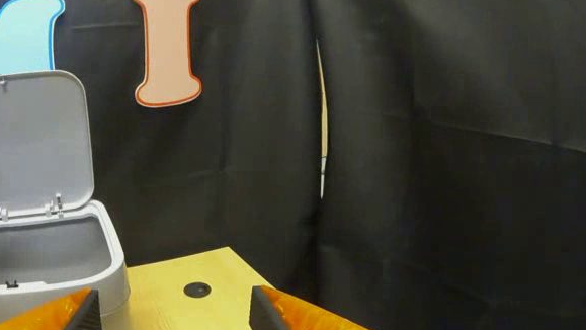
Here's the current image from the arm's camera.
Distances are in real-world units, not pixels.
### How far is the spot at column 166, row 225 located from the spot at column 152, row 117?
~27 centimeters

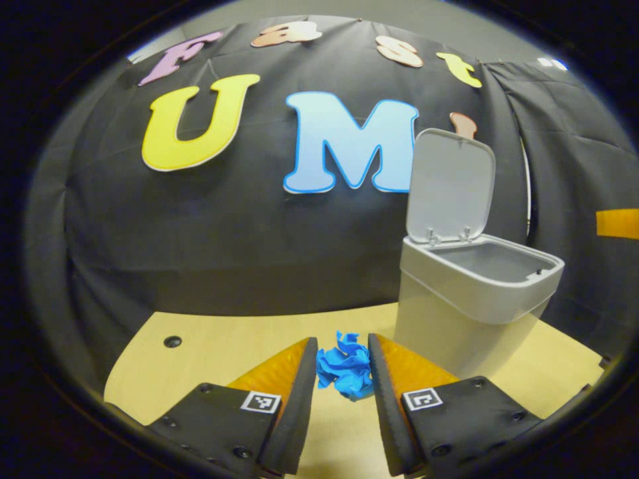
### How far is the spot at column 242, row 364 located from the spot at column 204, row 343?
~14 centimeters

